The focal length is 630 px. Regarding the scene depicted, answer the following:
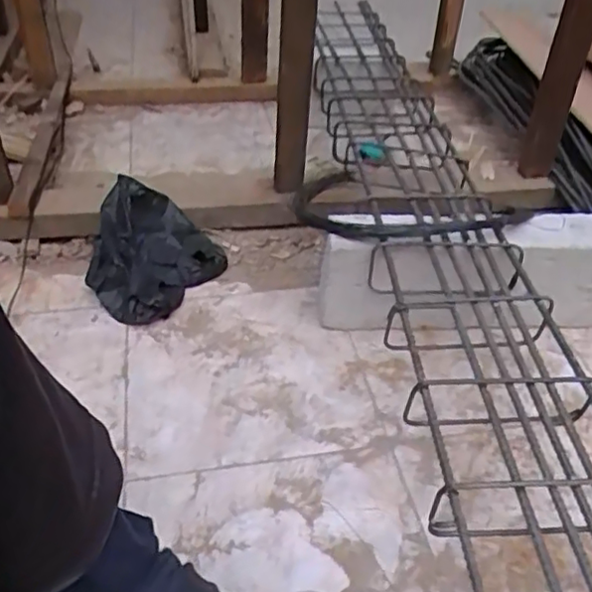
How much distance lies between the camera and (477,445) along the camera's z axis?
1.01 metres

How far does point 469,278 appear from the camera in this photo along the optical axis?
1.07m

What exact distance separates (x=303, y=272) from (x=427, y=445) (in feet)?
1.67

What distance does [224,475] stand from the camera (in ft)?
3.07

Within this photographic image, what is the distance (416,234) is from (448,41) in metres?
1.40

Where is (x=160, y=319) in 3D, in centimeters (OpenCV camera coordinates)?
(-25.6, 4.4, 119.8)

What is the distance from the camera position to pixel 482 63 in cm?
207.8

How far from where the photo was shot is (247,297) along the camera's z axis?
1266 millimetres

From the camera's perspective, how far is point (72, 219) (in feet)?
4.82

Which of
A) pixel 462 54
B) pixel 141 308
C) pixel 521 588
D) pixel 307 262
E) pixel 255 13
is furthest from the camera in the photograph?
pixel 462 54

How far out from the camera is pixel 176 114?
2.00m

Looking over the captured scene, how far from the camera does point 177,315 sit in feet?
4.01

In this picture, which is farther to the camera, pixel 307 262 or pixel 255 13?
pixel 255 13

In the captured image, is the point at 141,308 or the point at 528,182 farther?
the point at 528,182

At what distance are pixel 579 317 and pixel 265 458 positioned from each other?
682 millimetres

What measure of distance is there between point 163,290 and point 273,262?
0.894ft

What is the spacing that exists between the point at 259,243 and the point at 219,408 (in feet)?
1.66

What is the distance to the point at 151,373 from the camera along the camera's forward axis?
108.5 centimetres

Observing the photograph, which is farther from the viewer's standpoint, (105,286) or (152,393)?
(105,286)

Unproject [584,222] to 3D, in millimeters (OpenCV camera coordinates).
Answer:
(520, -132, 1143)

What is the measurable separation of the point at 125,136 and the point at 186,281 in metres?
0.73

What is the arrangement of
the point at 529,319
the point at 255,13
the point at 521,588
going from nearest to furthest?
the point at 521,588
the point at 529,319
the point at 255,13

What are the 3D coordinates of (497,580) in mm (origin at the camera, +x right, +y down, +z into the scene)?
(266, 377, 840)
